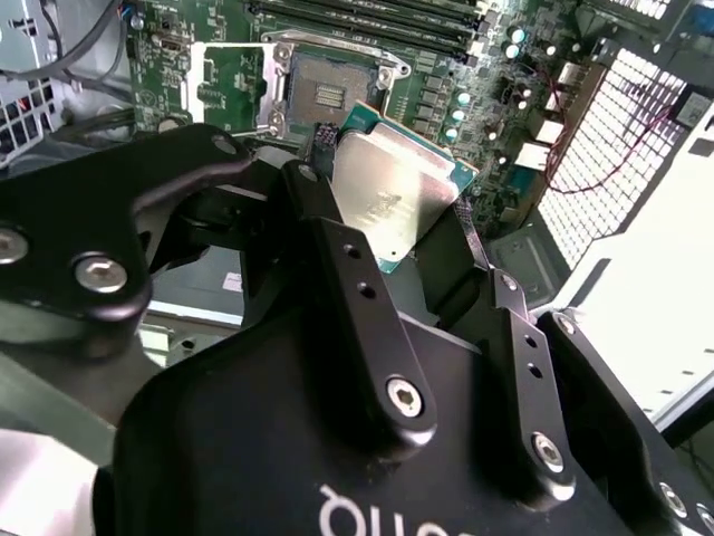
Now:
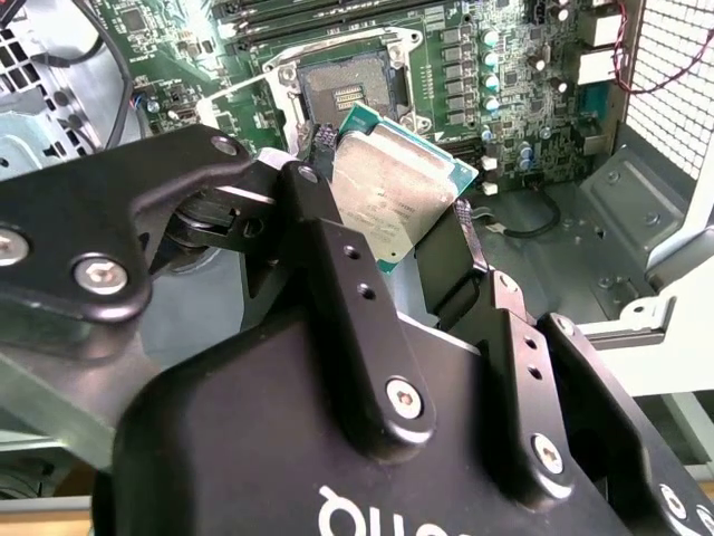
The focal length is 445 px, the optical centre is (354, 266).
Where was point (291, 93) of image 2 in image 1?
[280, 70]
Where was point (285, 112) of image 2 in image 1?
[268, 84]
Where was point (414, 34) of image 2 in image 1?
[405, 66]
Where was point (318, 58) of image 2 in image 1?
[316, 50]
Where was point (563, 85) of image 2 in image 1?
[503, 159]
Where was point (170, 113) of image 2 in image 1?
[153, 37]
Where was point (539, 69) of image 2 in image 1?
[490, 139]
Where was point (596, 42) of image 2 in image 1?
[538, 137]
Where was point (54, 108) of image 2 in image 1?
out of view
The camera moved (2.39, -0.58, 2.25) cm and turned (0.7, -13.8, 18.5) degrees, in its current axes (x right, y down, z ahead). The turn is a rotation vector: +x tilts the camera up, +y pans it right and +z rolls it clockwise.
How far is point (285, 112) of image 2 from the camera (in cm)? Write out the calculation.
In image 1: (268, 84)
Lens distortion: small
Without the rotation = (268, 84) rotated by (-0.7, 13.8, -18.5) degrees = (324, 114)
Disparity in x = 324 - 285 = 39 px
Pixels from centre = 324 - 354 = -30 px
Depth = (focal length × move right - pixels from centre × move ahead) / disparity = (445 × 2.39 - (-30) × 2.25) / 39 = (1063.55 - (-67.5)) / 39 = 1131.05 / 39 = 29.0 cm
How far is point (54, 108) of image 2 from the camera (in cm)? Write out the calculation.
In image 1: out of view, so can't triangulate
Depth by eye ≈ 30.9 cm
